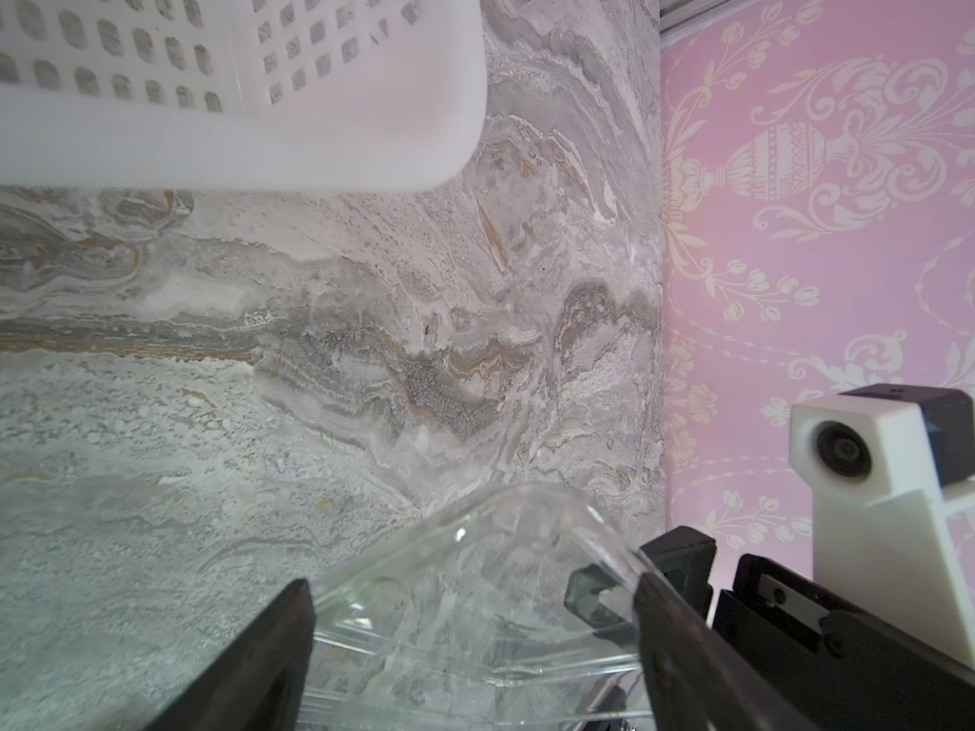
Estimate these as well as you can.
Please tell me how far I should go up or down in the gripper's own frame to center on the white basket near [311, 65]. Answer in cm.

11.2 cm up

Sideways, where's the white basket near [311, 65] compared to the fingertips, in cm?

6.5 cm to the left

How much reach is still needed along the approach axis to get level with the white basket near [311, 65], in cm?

Roughly 13.1 cm

